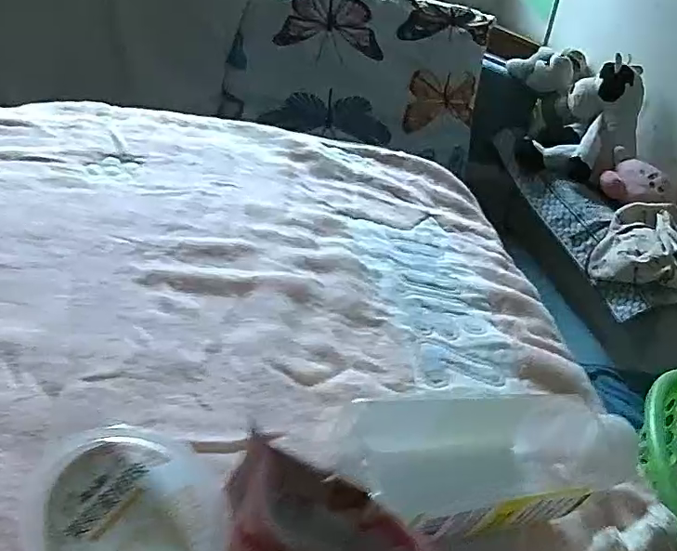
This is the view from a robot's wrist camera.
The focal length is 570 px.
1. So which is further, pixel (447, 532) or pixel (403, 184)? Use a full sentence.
Between pixel (403, 184) and pixel (447, 532), the one that lies farther from the camera is pixel (403, 184).
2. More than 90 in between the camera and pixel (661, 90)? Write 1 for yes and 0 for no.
0
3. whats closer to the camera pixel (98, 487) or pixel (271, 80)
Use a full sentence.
Checking pixel (98, 487) against pixel (271, 80), the one with less depth is pixel (98, 487).
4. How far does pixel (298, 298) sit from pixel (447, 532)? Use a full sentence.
Measured point to point, pixel (447, 532) and pixel (298, 298) are 6.5 in apart.
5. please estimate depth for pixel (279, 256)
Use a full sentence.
The camera is separated from pixel (279, 256) by 14.2 in.
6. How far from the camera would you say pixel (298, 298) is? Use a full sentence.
Pixel (298, 298) is at a depth of 13.1 in.
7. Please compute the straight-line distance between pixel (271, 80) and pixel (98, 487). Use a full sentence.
The estimated distance from pixel (98, 487) to pixel (271, 80) is 40.9 in.
